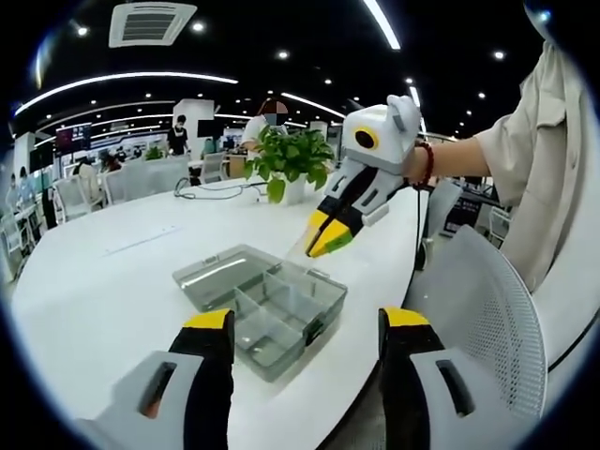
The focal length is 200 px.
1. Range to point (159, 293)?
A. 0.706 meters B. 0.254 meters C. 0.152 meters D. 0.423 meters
B.
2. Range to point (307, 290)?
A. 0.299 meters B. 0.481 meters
A.
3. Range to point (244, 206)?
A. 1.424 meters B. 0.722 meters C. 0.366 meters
B.
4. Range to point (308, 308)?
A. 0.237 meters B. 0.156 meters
A.
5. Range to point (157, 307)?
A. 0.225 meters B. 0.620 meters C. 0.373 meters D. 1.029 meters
A.
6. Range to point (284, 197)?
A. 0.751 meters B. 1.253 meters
A.
